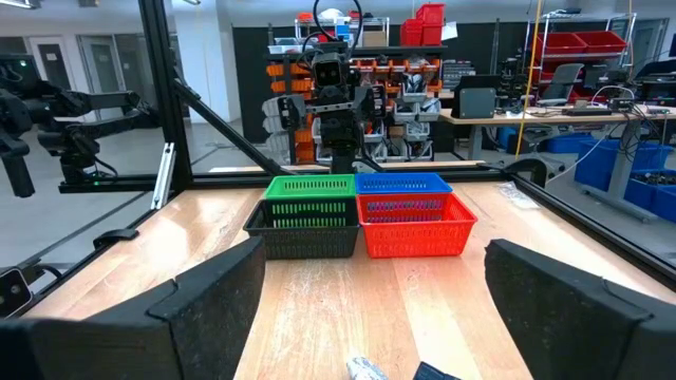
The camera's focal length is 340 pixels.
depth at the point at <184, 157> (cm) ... 73.7
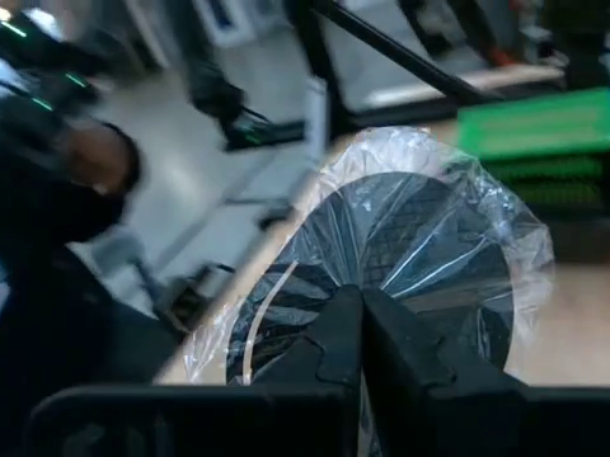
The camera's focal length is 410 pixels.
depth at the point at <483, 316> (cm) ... 11.4
